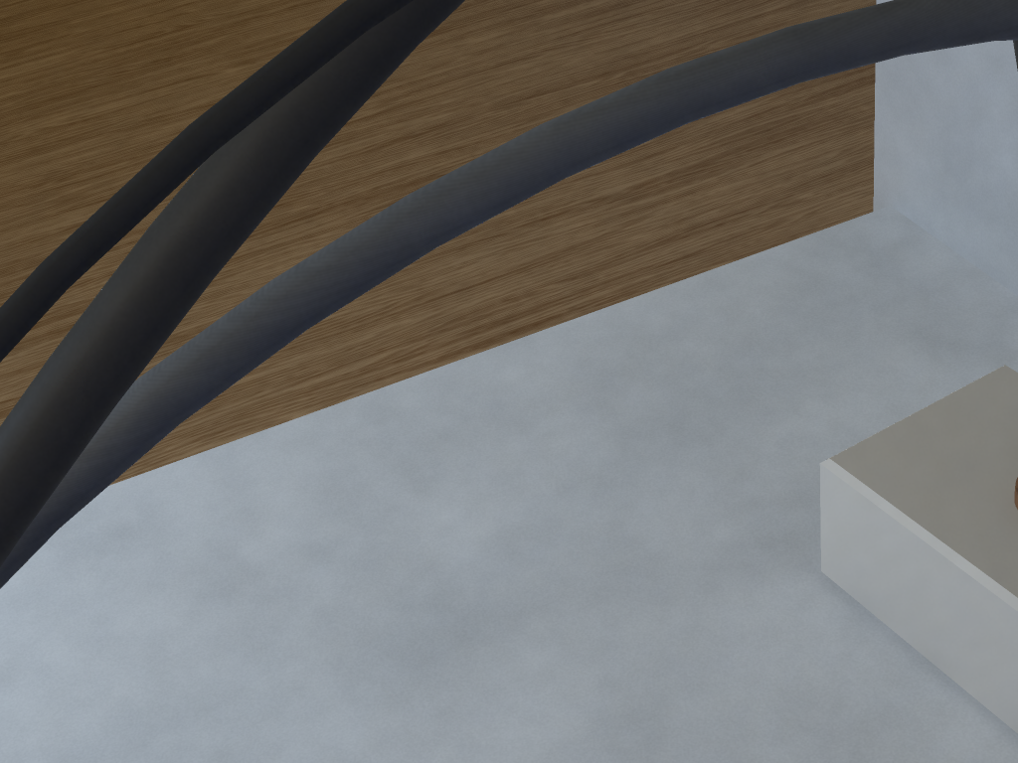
Report the point-to-point distance between point (833, 460) and point (953, 636).
a. 6 centimetres
b. 1 centimetre
c. 13 centimetres
d. 3 centimetres
a
Point (838, 533) closer than point (1014, 614)?
a. Yes
b. No
b
Guess how far point (833, 460) is from the lens.
a. 83 centimetres
b. 155 centimetres
c. 45 centimetres
d. 288 centimetres
c
Length of the straight line joining point (1014, 614) and point (5, 435)?
a. 44 centimetres
b. 70 centimetres
c. 28 centimetres
c
Quick sanity check: point (953, 636) more than 20 centimetres out from the camera?
a. No
b. Yes
b
From point (838, 533), how far is point (895, 413)?
a. 9 centimetres
b. 6 centimetres
a
Along the viewing direction, how far away is point (471, 139)?
a. 105 centimetres
b. 220 centimetres
b
Depth to point (5, 435), please.
a. 38 centimetres
b. 22 centimetres
b
